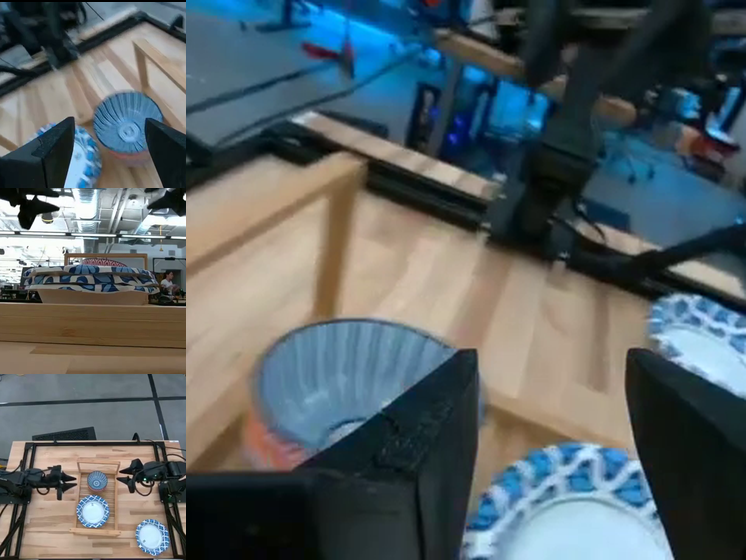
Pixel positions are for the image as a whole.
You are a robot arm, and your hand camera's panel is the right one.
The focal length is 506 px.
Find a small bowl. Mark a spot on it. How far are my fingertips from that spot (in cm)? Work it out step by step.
Where the fingertips would meet: at (554, 372), depth ~ 11.0 cm
Small bowl: at (342, 386), depth ~ 29.6 cm
Forward = object depth - fingertip depth = 29.6 - 11.0 = 18.6 cm
Right of the fingertips ~ -10.8 cm
Down from the fingertips ~ 4.1 cm
Total distance = sqrt(forward**2 + right**2 + down**2) = sqrt(18.6**2 + (-10.8)**2 + 4.1**2) = 21.9 cm
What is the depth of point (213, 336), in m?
0.40
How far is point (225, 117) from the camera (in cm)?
260.0
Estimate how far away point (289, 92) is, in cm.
317.2
